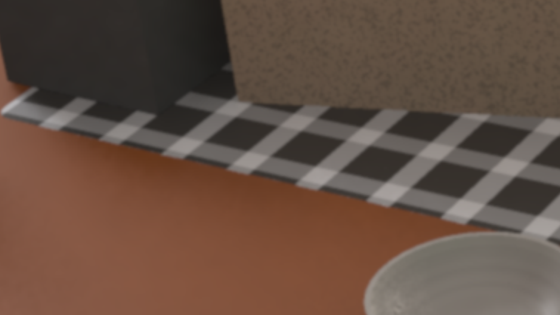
depth reading for the bowl at (476, 299) ... 116 cm
depth reading for point (181, 46) ... 140 cm
depth reading for point (547, 31) ... 129 cm
depth reading for point (460, 22) ... 131 cm
depth reading for point (404, 86) ... 135 cm
depth reading for point (370, 113) ... 136 cm
